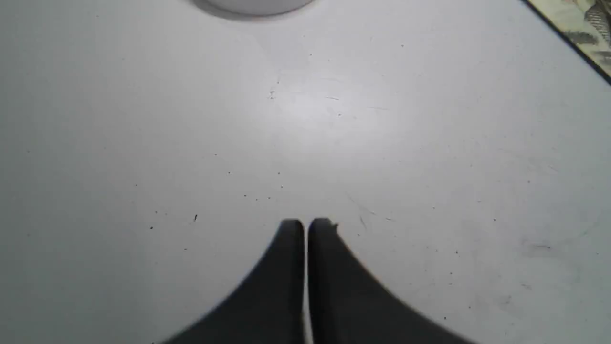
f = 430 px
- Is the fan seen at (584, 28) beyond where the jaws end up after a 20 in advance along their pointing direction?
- no
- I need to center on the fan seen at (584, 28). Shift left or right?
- right
